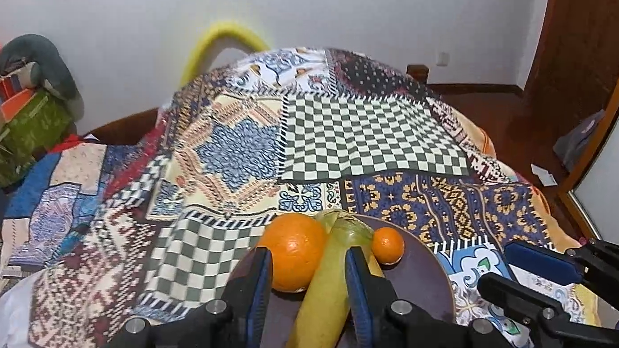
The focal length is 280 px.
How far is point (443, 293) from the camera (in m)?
0.198
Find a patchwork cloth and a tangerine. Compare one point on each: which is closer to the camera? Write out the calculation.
Patchwork cloth: pixel (333, 138), depth ~ 38.8 cm
Tangerine: pixel (388, 243), depth ~ 22.8 cm
Depths: 22.8 < 38.8
Closer: tangerine
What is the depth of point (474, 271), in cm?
22.3
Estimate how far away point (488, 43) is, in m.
1.360
